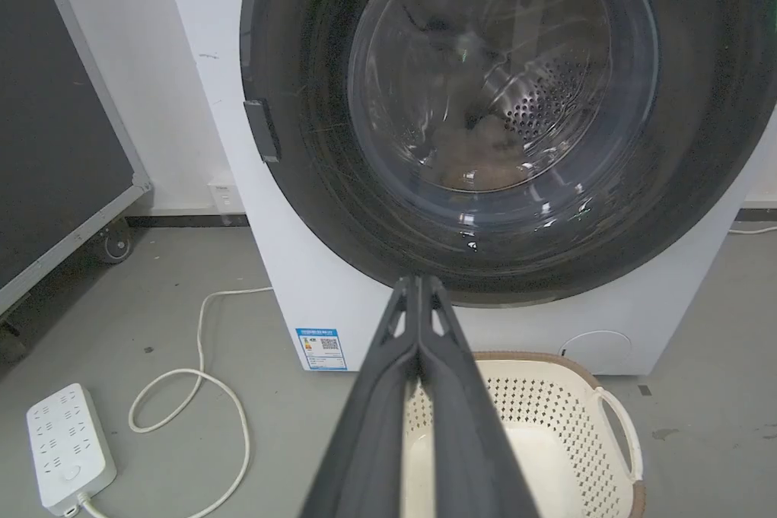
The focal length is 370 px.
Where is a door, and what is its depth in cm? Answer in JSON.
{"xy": [320, 189], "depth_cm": 42.1}
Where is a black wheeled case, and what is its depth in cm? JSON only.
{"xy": [23, 152], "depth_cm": 73.4}
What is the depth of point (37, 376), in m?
0.745
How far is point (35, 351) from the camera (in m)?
0.803
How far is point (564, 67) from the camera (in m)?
0.389
